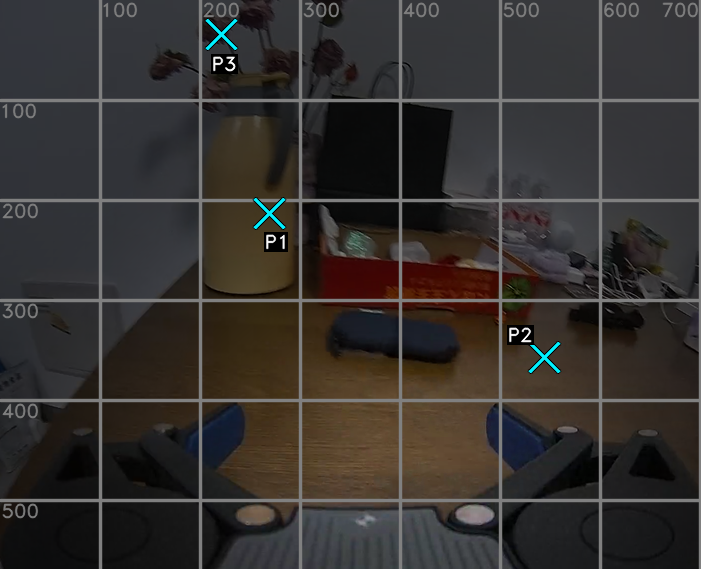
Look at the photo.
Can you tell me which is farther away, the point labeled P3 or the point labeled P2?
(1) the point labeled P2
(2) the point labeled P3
(2) the point labeled P3
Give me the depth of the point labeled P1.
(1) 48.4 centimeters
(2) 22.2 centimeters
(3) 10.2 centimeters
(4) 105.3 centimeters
(1) 48.4 centimeters
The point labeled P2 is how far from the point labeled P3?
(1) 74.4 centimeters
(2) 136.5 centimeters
(1) 74.4 centimeters
